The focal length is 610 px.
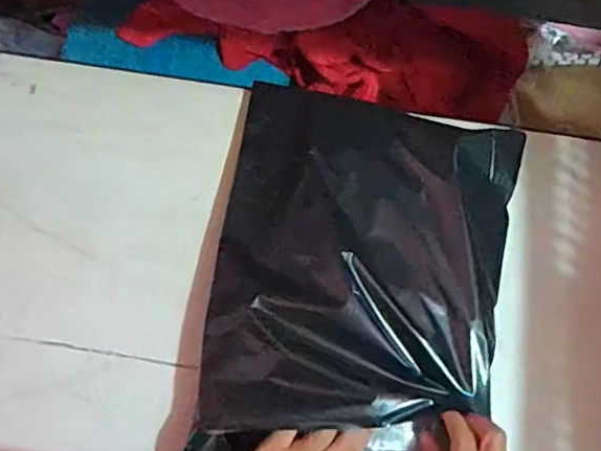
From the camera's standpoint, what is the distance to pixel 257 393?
1.665 feet

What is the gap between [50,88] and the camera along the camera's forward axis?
0.658 m

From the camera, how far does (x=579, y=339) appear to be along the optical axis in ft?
2.332

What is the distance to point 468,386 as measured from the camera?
52.3 cm

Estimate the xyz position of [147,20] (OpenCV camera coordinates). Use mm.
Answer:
(-244, -328, 978)

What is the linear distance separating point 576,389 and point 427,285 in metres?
0.286

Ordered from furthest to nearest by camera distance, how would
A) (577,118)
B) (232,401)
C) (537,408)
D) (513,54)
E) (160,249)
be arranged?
(577,118) > (513,54) > (160,249) > (537,408) > (232,401)

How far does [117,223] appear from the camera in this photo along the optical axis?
646 mm

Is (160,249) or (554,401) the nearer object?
(554,401)

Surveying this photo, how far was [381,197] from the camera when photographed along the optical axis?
0.567 metres

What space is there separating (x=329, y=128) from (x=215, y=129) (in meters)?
0.148

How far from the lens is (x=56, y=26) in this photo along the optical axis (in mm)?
1089

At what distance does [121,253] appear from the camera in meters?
0.639

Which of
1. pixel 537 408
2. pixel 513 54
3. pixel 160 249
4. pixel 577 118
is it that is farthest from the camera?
pixel 577 118

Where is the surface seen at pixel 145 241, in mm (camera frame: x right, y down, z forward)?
(-161, 16, 644)

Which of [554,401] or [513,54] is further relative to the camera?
[513,54]

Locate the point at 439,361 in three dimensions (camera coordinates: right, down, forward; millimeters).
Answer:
(122, 119, 527)

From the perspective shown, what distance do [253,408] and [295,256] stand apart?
0.133 meters

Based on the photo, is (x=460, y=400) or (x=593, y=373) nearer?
(x=460, y=400)

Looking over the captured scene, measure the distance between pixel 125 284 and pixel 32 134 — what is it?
0.606 ft

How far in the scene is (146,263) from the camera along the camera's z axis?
0.639m

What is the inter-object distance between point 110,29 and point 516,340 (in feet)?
2.631

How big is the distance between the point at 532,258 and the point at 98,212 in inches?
17.58
